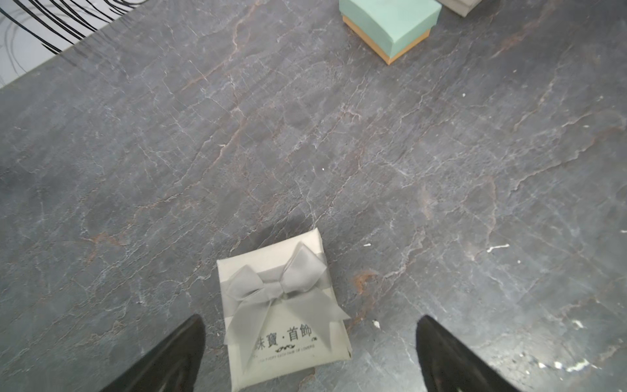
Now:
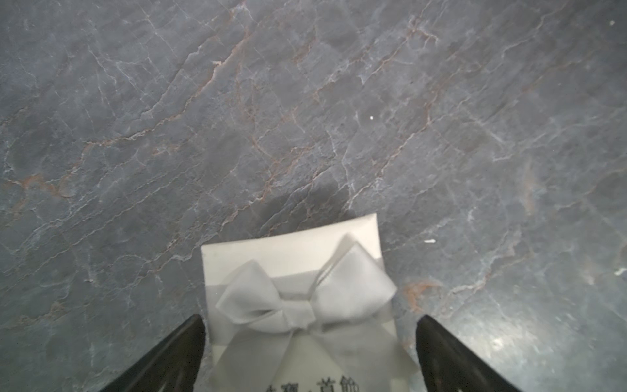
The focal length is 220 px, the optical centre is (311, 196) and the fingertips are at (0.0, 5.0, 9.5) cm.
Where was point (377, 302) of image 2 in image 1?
[316, 275]
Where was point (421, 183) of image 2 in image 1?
[358, 207]
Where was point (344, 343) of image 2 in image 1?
[301, 304]
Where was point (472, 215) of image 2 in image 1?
[392, 224]
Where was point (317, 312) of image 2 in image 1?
[283, 286]
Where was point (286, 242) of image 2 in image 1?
[266, 251]
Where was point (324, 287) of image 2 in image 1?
[287, 272]
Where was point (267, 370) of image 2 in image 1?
[256, 327]
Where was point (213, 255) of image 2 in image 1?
[223, 265]
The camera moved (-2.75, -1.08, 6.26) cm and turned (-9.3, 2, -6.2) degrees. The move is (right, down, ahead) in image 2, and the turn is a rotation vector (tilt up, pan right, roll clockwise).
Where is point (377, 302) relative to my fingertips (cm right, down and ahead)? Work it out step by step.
In image 1: (316, 275)
Lens distortion: small
With the camera's turn undone = (316, 275) rotated by (9.3, -2, 6.2) degrees = (302, 236)
Disparity in x = 302 − 377 = -75 px
Pixels from centre = 302 − 311 = -9 px
Depth = (focal length × move right − pixels from centre × move ahead) ÷ disparity = (220 × (-2.75) − (-9) × 6.26) ÷ (-75) = (-605 − (-56.34)) ÷ (-75) = -548.66 ÷ (-75) = 7.3 cm
Right of the camera ≈ 2.2 cm
Down from the camera ≈ 3.3 cm
From the fingertips = (right, down, depth) − fingertips = (2.2, 3.3, 7.3) − (0.0, 5.0, 9.5) = (2.2, -1.7, -2.2) cm
Between the fingers? no
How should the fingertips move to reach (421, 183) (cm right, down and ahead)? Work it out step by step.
In image 1: (358, 207)
Lens distortion: small
With the camera's turn undone = (358, 207) rotated by (9.3, -2, 6.2) degrees = (351, 176)
Disparity in x = 351 − 421 = -70 px
Pixels from centre = 351 − 311 = 40 px
Depth = (focal length × move right − pixels from centre × move ahead) ÷ disparity = (220 × (-2.75) − 40 × 6.26) ÷ (-70) = (-605 − 250.4) ÷ (-70) = -855.4 ÷ (-70) = 12.2 cm
Right of the camera = (x − centre x) × depth ÷ focal length = (421 − 311) × 12.2 ÷ 220 = 6.1 cm
Down from the camera = (y − centre y) × depth ÷ focal length = (183 − 196) × 12.2 ÷ 220 = -0.7 cm
From the fingertips = (right, down, depth) − fingertips = (6.1, -0.7, 12.2) − (0.0, 5.0, 9.5) = (6.1, -5.7, 2.7) cm
Between the fingers? no
